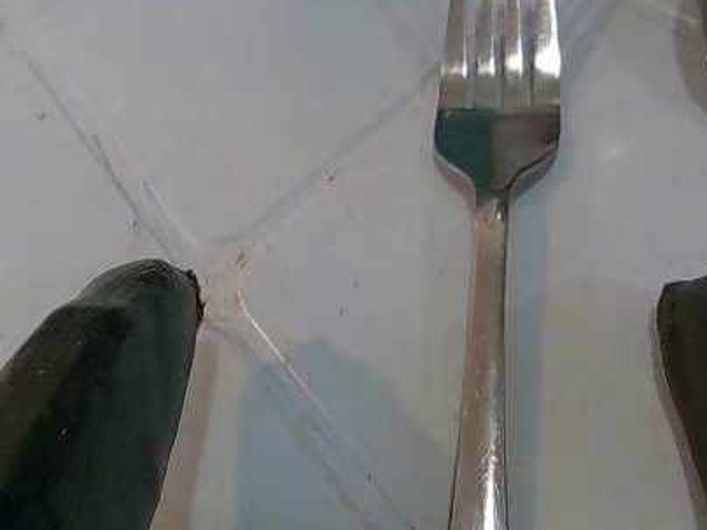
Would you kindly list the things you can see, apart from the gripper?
I can see a metal fork on a pale surface with lines across it, some small crumb-like specks, and the edge of something dark in the top right corner.
is point x=83, y=163 behind point x=532, y=271 depth-wise
Yes or no?
yes
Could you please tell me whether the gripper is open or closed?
The gripper is open.
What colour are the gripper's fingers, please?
Black or very dark grey.
What is the Euclidean distance between point x=532, y=271 and the fork at x=492, y=296, in mm?
9 mm
Quick one: depth of the fork at x=492, y=296, in mm?
108 mm
